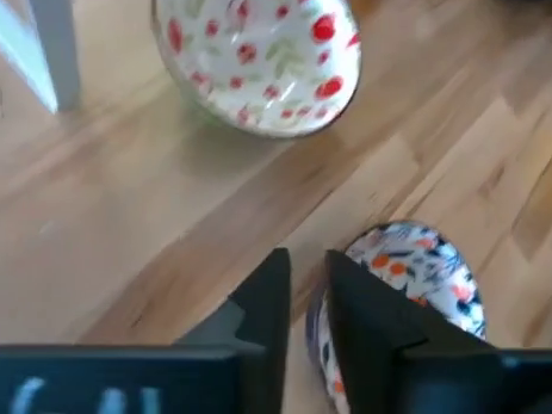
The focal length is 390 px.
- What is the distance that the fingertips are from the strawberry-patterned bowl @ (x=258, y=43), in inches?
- approx 7.5 inches
